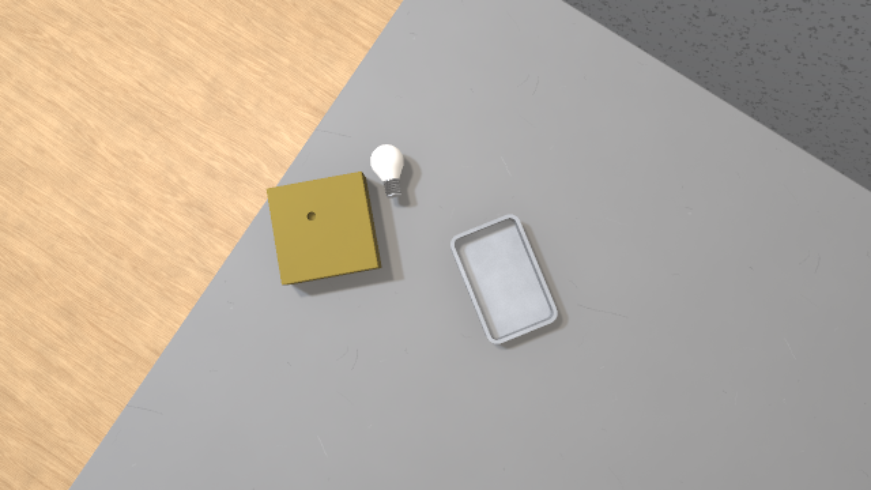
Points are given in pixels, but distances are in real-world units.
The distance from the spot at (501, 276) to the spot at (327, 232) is 132 mm.
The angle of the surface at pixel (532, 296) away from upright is 90°.
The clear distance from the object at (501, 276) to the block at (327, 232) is 54 mm.
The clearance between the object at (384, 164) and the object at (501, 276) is 50 mm.
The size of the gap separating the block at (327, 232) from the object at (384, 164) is 7 mm.
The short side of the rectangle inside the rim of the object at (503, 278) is 49 mm.
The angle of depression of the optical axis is 86°.
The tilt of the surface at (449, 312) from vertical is 90°.
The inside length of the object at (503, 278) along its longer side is 79 mm.
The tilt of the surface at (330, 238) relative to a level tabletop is 0°.
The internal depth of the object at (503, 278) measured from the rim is 10 mm.
